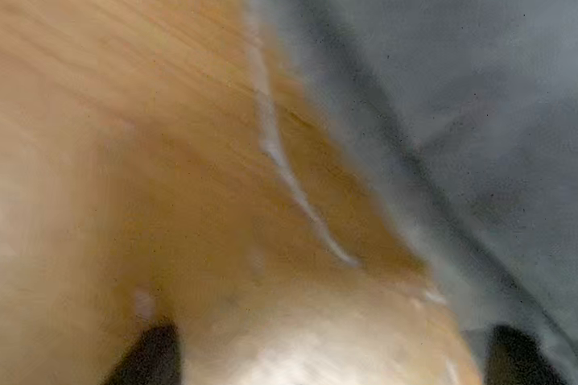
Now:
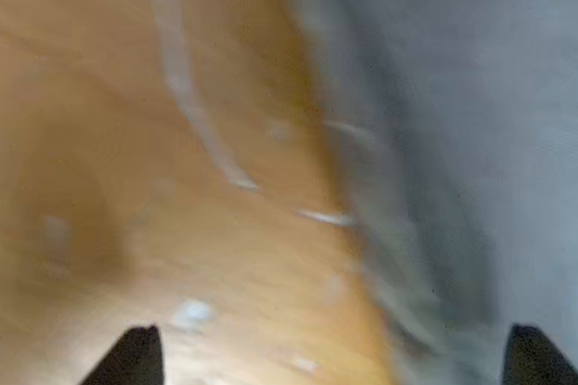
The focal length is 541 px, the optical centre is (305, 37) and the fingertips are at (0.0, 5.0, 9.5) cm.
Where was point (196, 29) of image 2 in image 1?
[288, 91]
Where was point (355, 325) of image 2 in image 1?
out of view
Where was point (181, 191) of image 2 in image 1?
[276, 265]
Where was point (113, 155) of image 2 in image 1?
[202, 227]
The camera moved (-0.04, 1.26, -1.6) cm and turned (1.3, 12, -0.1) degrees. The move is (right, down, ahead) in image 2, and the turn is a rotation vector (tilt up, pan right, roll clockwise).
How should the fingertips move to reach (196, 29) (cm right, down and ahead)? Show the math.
Same point in image 1: (288, 91)
Lens distortion: small
Corrected for the turn = (288, 91) rotated by (-1.3, -12, 0.1) degrees = (172, 105)
Shift in y = 105 − 29 = 76 px
Pixels from centre = 105 − 37 = 68 px
Depth = (focal length × move down − pixels from centre × move ahead) / shift = (541 × 1.26 − 68 × (-1.6)) / 76 = (681.66 − (-108.8)) / 76 = 790.46 / 76 = 10.4 cm
Right of the camera = (x − centre x) × depth / focal length = (196 − 305) × 10.4 / 541 = -2.1 cm
Down from the camera = (y − centre y) × depth / focal length = (29 − 37) × 10.4 / 541 = -0.2 cm
From the fingertips = (right, down, depth) − fingertips = (-2.1, -0.2, 10.4) − (0.0, 5.0, 9.5) = (-2.1, -5.2, 0.9) cm
Between the fingers? no
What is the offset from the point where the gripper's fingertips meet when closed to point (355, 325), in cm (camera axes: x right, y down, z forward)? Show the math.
Same point in image 1: out of view, so can't triangulate
Estimated depth ≈ 13.9 cm
Right of the camera ≈ 1.3 cm
Down from the camera ≈ 6.9 cm
From the fingertips = (right, down, depth) − fingertips = (1.3, 6.9, 13.9) − (0.0, 5.0, 9.5) = (1.3, 1.9, 4.4) cm
Between the fingers? no
